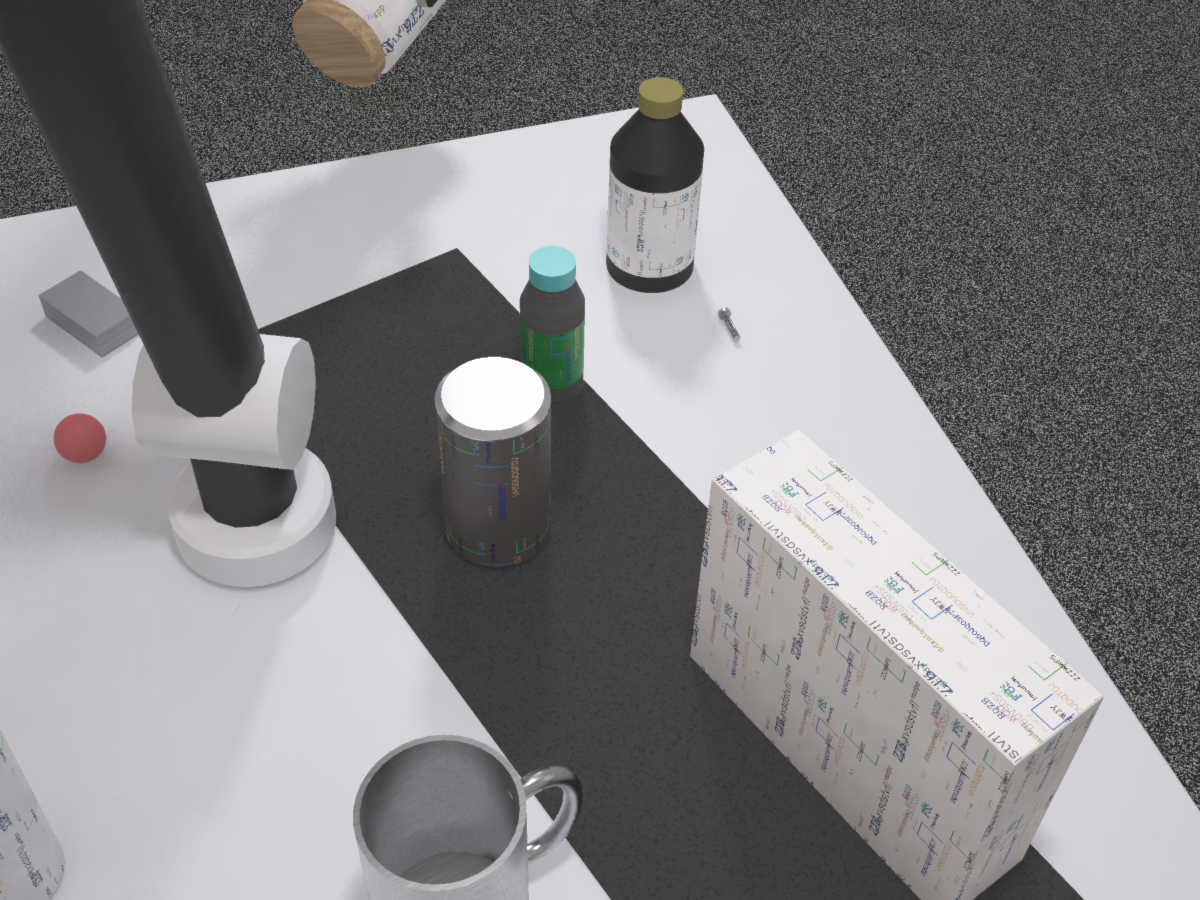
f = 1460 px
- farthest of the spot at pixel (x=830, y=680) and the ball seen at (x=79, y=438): The ball seen at (x=79, y=438)
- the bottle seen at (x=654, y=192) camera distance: 101 cm
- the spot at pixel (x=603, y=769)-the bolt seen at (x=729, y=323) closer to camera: The spot at pixel (x=603, y=769)
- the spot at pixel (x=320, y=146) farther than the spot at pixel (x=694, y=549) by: 151 cm
